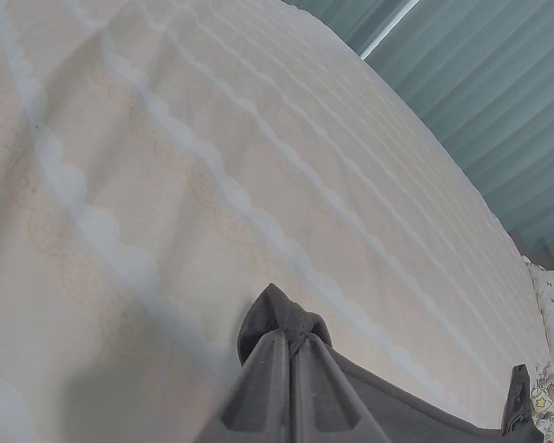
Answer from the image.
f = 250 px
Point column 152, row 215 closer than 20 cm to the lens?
Yes.
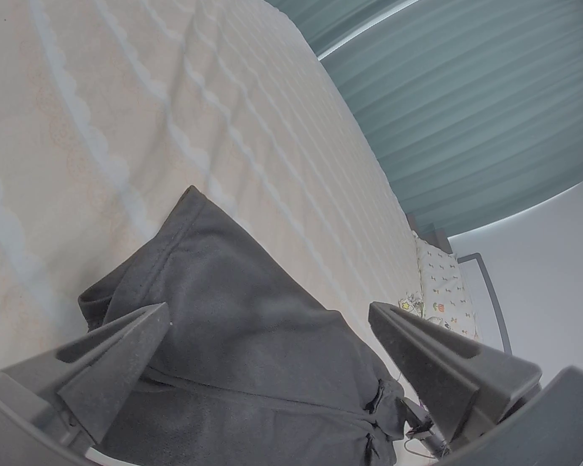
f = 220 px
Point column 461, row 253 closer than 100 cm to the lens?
No.
